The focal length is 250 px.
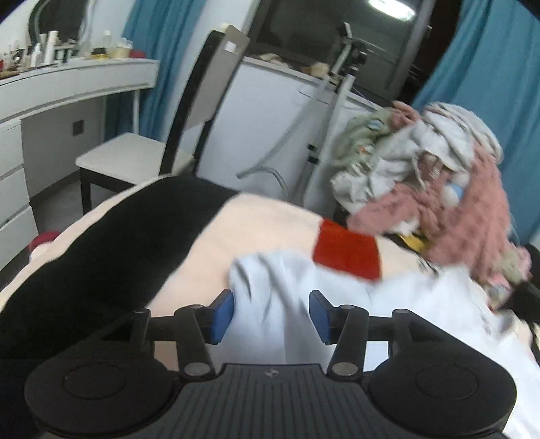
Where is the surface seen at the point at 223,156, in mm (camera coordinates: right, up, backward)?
(-301, 475, -1428)

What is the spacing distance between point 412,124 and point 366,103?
0.40 m

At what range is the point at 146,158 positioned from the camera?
0.85m

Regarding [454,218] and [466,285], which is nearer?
[466,285]

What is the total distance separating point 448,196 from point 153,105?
1.53m

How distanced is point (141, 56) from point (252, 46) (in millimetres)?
650

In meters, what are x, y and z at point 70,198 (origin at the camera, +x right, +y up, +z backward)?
(-1.154, 0.215, -1.072)

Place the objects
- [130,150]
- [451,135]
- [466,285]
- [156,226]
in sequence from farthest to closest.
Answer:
[130,150] → [451,135] → [466,285] → [156,226]

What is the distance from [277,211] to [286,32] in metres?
1.37

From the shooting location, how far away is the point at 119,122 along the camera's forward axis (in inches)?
49.58

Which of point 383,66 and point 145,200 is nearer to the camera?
point 145,200

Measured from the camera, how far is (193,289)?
0.651 feet

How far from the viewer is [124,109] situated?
3.939ft

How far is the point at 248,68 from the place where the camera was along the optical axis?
114.6 centimetres

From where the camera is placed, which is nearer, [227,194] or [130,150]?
[227,194]

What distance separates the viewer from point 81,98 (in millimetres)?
683

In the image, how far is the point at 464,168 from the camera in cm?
72.7

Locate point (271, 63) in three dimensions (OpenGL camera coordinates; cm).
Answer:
(-1.5, 92.8, -112.7)

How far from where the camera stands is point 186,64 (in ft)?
3.78

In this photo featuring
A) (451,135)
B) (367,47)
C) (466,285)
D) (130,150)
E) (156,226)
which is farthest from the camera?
(367,47)

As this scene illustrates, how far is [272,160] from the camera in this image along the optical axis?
50.12 inches

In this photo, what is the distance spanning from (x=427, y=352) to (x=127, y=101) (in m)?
1.66

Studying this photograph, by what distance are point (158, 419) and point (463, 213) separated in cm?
99.4
